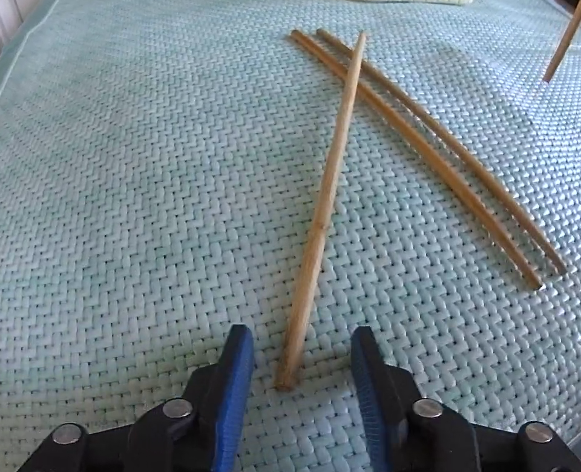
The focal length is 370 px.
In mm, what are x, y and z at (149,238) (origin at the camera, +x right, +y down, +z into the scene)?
(-59, 1, 149)

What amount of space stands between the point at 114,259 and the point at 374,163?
4.92 inches

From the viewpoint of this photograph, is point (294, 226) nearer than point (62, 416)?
No

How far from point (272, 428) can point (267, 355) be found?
2.5 centimetres

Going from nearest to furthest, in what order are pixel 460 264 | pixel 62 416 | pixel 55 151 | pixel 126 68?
pixel 62 416 → pixel 460 264 → pixel 55 151 → pixel 126 68

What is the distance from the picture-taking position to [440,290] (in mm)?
135

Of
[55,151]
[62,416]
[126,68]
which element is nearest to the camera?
[62,416]

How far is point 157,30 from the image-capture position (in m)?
0.265

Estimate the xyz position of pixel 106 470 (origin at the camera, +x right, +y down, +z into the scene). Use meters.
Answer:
(-0.040, 0.050, 0.062)

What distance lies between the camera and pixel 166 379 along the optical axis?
0.116 m

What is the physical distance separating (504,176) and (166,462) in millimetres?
188

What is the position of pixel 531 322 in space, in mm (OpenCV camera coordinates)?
(97, 34, 125)

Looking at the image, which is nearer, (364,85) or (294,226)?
(294,226)

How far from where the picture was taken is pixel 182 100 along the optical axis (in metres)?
0.205

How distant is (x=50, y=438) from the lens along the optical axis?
0.061 m

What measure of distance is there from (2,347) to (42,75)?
9.23 inches

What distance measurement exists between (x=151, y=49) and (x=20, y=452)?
268mm

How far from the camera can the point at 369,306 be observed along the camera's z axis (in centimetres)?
13.2

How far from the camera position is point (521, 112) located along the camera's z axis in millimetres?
202

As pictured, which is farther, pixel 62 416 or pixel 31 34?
pixel 31 34

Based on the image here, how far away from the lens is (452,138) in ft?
0.584

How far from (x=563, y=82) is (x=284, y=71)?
242 mm

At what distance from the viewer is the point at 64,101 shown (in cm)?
21.3
